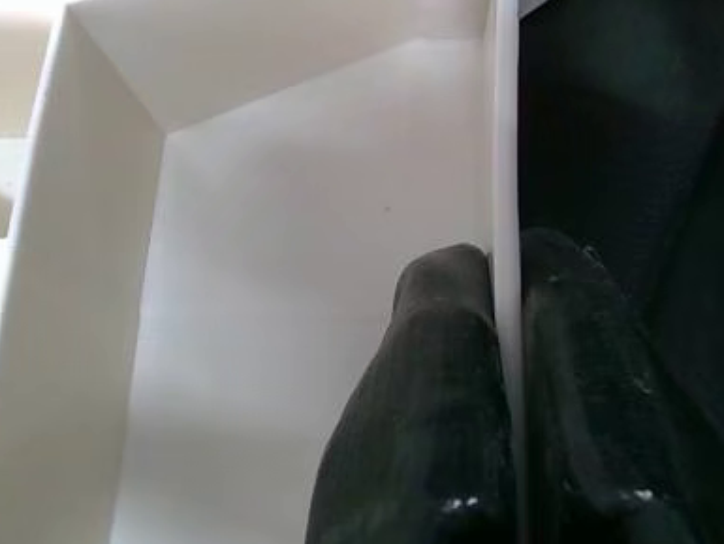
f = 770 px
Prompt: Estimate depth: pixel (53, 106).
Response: approximately 0.114 m

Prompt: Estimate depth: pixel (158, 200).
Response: approximately 0.137 m

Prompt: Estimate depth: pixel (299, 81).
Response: approximately 0.141 m

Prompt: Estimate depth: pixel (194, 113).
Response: approximately 0.142 m

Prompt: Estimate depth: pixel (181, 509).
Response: approximately 0.116 m

